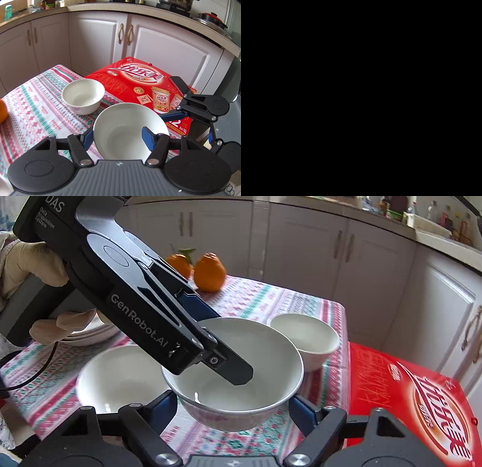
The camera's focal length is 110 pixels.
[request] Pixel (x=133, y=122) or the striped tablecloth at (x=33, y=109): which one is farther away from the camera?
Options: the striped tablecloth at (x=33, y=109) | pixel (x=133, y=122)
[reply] the striped tablecloth at (x=33, y=109)
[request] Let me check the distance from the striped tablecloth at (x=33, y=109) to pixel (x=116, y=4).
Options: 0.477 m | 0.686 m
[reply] 0.686 m
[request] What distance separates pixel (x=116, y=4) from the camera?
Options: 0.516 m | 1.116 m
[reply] 0.516 m
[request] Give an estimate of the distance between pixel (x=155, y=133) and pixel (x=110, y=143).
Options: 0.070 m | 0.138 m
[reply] 0.070 m
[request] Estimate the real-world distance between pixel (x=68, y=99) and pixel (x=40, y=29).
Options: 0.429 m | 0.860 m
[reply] 0.860 m
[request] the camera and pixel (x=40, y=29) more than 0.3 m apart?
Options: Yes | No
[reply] Yes
